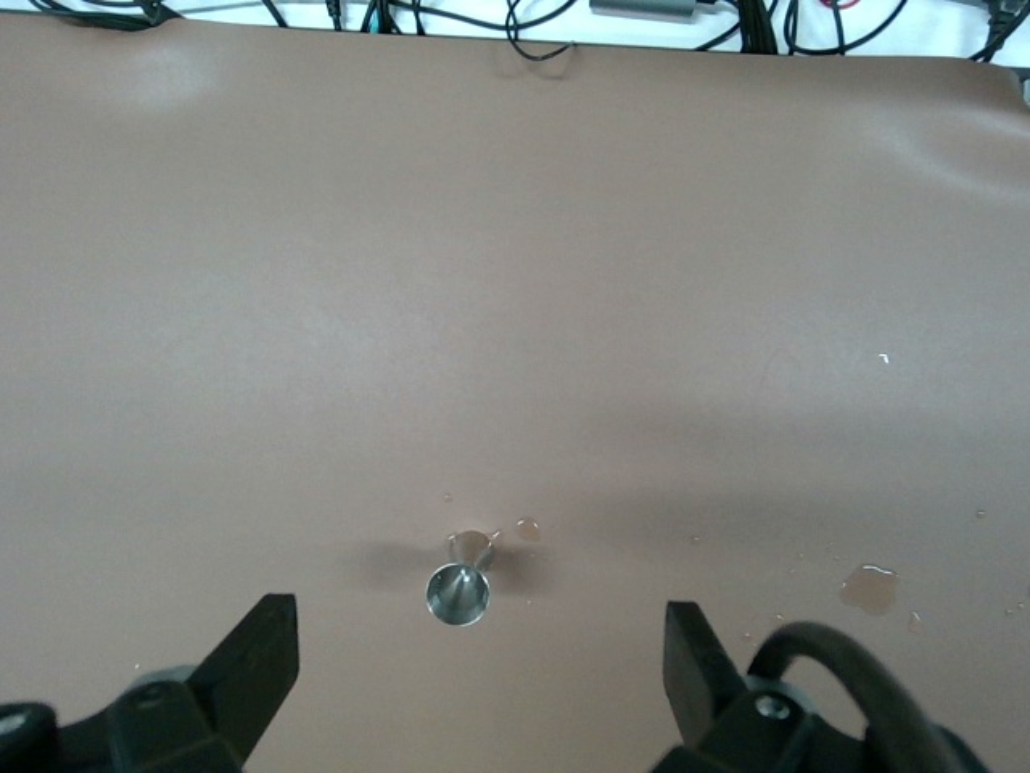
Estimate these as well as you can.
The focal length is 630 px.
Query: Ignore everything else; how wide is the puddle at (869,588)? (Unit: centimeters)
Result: It measures about 4.9 centimeters.
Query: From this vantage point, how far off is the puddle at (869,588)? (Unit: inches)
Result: Estimated at 22.9 inches.
